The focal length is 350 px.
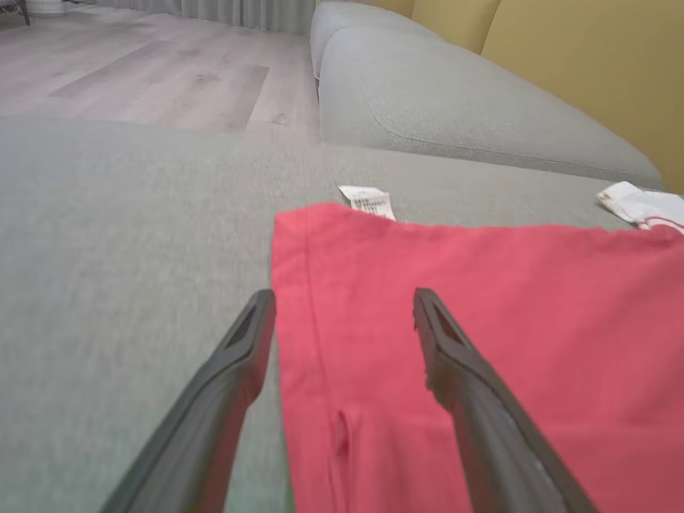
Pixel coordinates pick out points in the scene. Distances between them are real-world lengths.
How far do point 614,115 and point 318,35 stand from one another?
60.15 inches

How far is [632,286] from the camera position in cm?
19.3

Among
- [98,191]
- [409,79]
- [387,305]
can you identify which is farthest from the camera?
[409,79]

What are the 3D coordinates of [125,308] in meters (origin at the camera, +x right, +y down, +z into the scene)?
(-0.088, 0.021, 0.139)

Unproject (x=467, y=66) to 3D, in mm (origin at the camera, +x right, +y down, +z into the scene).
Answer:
(291, -442, 825)

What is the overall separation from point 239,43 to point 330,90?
196.2 centimetres

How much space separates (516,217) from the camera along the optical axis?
245 millimetres

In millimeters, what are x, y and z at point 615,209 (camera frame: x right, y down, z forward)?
(225, -39, 284)

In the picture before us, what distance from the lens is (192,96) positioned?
1.452m

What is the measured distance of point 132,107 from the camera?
1269 mm

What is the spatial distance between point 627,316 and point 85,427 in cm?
23.9

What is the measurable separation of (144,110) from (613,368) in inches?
58.86

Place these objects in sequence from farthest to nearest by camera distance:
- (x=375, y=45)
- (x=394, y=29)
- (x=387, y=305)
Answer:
(x=394, y=29) > (x=375, y=45) > (x=387, y=305)

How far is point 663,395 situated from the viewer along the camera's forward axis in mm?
140

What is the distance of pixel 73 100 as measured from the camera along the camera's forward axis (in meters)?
1.240

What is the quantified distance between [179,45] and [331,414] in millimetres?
2611

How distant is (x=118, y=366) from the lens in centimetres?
12.0

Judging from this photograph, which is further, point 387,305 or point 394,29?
point 394,29

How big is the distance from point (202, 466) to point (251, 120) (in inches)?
56.96

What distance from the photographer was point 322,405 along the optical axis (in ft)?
0.383

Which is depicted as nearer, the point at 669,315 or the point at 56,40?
the point at 669,315

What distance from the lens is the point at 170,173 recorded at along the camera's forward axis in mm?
228

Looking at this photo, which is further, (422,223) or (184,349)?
(422,223)
